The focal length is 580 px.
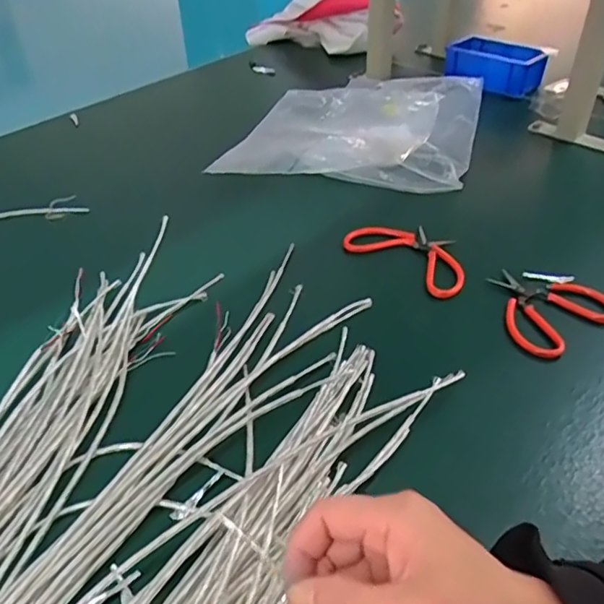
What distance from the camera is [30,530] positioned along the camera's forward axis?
0.39 meters

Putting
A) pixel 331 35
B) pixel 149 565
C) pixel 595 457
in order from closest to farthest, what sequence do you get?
pixel 149 565 < pixel 595 457 < pixel 331 35

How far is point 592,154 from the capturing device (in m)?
0.74

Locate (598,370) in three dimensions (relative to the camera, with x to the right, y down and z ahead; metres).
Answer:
(0.244, 0.056, 0.475)

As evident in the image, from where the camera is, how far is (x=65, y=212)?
27.32 inches

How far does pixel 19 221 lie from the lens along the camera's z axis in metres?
0.69

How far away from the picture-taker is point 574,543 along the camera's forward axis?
384mm

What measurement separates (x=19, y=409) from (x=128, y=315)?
120mm

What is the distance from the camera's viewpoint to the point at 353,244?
0.62 m

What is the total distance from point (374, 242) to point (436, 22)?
2.240 feet

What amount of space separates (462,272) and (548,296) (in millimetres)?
81

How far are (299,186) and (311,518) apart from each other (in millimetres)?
480

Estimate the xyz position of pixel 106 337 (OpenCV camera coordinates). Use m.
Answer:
(-0.170, 0.030, 0.502)

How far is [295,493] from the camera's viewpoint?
374 mm

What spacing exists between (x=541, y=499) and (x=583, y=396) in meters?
0.10

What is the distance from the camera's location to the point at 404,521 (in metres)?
0.26

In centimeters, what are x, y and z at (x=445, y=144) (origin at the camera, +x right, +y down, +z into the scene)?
(18.8, -20.5, 75.5)

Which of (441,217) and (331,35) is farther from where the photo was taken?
(331,35)

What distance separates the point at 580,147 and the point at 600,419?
443mm

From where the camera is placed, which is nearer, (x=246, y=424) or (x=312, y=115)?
(x=246, y=424)

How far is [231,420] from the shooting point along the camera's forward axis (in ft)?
1.43

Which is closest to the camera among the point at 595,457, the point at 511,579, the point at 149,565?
the point at 511,579

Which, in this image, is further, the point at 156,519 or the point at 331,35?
the point at 331,35
